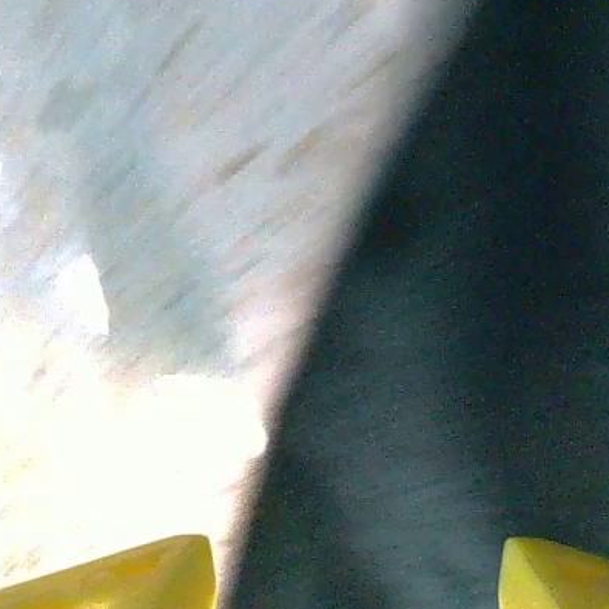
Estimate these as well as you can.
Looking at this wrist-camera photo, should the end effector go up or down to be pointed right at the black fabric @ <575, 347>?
up
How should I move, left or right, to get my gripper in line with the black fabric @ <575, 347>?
right
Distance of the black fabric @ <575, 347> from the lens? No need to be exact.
122 millimeters
